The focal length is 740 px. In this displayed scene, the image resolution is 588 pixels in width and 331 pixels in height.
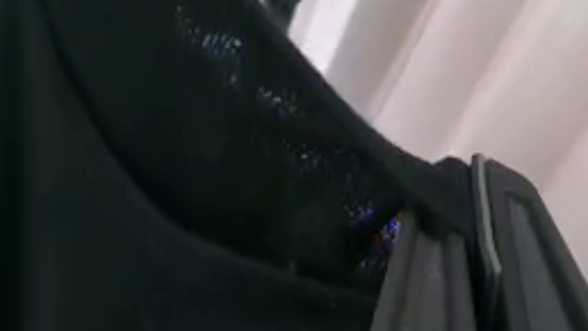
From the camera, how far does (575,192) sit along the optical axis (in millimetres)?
1236

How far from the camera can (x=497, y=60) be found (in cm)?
129.1

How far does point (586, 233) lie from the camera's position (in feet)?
4.017

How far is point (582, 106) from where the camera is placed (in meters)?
1.180

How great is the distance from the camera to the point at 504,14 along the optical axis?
1.256 m

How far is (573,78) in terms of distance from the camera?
3.859 ft

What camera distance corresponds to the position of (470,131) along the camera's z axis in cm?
138.4

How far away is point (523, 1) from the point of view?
1.221 meters
